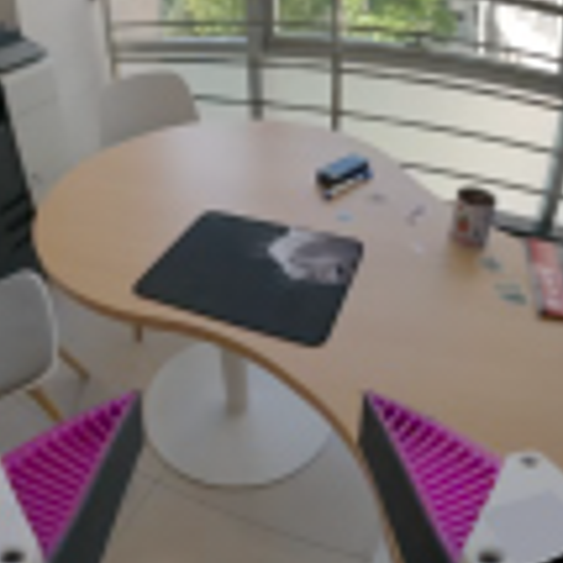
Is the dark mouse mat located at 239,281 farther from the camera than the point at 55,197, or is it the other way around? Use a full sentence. Checking the dark mouse mat located at 239,281 against the point at 55,197, the farther from the camera turns out to be the point at 55,197.
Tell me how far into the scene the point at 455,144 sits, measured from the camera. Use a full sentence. From the lens, the point at 455,144 is about 195.2 centimetres away.
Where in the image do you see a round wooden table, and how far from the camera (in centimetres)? 449,381, 53.2 centimetres
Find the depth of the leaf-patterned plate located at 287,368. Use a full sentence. There isn't a leaf-patterned plate in this view.
